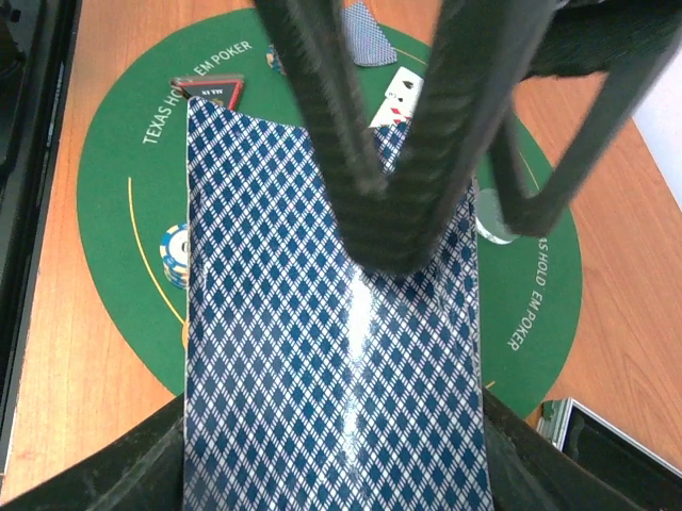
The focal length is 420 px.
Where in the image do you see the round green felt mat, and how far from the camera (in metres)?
[128, 213], 0.316 metres

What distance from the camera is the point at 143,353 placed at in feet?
0.912

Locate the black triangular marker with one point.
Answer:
[208,87]

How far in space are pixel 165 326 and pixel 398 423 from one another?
0.829ft

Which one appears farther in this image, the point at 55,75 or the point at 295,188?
the point at 55,75

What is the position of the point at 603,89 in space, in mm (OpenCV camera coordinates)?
(83, -52, 131)

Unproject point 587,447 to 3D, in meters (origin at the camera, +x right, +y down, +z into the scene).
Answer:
(0.190, 0.149, 0.317)

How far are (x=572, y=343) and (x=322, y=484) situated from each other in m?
0.395

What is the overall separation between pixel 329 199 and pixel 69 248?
0.288m

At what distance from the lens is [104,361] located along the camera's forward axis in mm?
272

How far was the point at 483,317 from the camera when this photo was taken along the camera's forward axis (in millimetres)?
372

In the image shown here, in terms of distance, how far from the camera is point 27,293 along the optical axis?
0.923 feet

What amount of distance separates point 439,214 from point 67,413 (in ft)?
0.923

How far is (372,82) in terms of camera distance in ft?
1.510

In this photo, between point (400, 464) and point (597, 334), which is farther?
point (597, 334)

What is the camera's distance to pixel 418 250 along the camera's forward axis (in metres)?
0.072

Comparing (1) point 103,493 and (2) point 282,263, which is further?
(2) point 282,263

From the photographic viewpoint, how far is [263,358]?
7.7 cm

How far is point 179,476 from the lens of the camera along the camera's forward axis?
6.0 centimetres
